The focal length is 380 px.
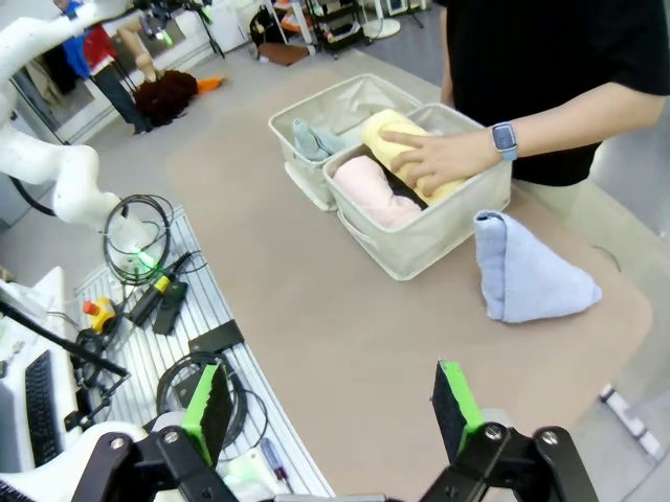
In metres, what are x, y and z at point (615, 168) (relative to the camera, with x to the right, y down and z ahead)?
(1.574, -0.508, 1.686)

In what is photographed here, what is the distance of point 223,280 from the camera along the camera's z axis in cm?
75.4

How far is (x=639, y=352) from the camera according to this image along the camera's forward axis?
3.906 ft

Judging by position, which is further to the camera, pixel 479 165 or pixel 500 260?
pixel 479 165

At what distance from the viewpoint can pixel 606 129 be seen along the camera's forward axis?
0.441 metres

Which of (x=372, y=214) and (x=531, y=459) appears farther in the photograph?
(x=372, y=214)

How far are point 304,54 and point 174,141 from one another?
54.73 inches

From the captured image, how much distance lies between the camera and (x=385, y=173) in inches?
27.43

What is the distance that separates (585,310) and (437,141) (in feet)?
1.211

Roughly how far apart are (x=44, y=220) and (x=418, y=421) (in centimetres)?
400.2

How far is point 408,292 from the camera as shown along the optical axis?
0.636 metres

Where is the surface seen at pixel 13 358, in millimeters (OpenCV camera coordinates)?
(-1108, 341, 931)

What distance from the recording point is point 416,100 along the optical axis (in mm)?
751

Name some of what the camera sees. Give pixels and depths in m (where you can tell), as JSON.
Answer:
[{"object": "yellow rolled towel", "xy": [382, 127]}, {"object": "sage-green towel", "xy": [312, 138], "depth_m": 0.666}, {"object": "pink roll", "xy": [372, 189], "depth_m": 0.635}, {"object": "light-blue cone-folded towel", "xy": [525, 274], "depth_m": 0.483}]

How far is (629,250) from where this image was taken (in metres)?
1.423

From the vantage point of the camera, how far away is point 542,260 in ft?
1.551

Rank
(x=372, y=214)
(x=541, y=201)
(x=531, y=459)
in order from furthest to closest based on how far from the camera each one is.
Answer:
(x=541, y=201) → (x=372, y=214) → (x=531, y=459)

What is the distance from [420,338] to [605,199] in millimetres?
1681
